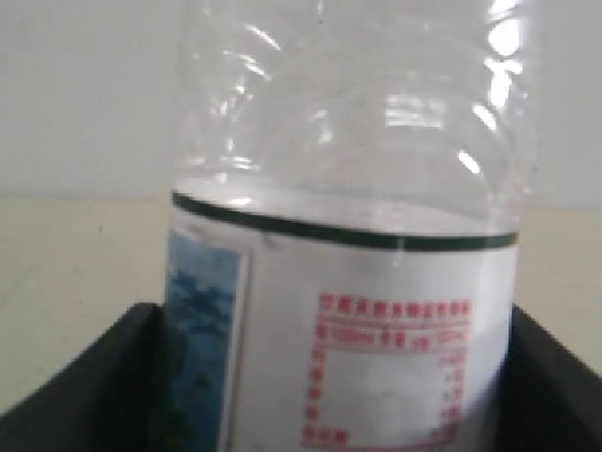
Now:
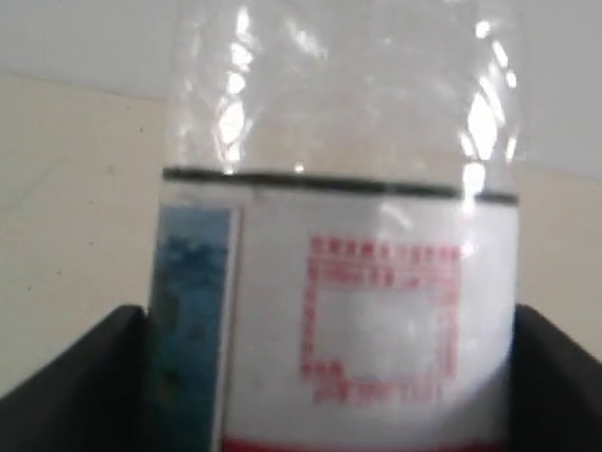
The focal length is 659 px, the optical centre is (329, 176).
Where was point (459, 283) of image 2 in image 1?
moved
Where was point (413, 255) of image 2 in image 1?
moved
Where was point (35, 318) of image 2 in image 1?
hidden
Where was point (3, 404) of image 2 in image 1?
on the gripper
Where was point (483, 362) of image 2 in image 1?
moved
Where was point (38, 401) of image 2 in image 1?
on the gripper
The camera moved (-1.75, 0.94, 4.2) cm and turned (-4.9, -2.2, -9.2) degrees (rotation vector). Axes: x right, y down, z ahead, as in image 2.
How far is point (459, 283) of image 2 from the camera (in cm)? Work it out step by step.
In image 1: it moved, so can't triangulate
Estimated depth ≈ 9.6 cm
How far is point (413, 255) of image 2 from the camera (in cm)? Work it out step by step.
In image 1: it moved, so can't triangulate
Estimated depth ≈ 9.2 cm
